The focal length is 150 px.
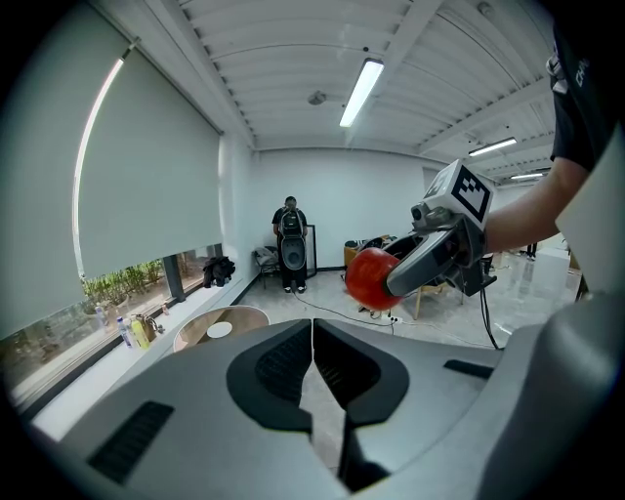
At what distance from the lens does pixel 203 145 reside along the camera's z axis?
4.866ft

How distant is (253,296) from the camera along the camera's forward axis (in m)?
2.32

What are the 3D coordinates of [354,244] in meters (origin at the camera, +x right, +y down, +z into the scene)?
(0.990, -0.105, 3.420)

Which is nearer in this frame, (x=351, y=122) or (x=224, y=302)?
(x=224, y=302)

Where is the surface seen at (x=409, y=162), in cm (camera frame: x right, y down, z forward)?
(267.0, -239.8, 332.3)

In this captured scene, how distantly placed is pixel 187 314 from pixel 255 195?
277.6cm

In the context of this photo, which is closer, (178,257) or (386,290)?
(386,290)

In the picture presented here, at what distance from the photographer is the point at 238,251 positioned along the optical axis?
7.477 ft

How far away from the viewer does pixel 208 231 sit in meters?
1.75

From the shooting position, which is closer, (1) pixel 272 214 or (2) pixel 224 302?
(2) pixel 224 302

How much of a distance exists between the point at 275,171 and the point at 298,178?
0.54 meters

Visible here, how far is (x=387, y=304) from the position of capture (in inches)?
6.12

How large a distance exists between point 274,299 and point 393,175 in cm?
396.1

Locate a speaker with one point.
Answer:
(291,257)

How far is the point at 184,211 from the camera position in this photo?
1.28m

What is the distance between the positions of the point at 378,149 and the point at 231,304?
14.730 feet

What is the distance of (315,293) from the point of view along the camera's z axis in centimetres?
240.1

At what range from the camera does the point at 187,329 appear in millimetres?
764
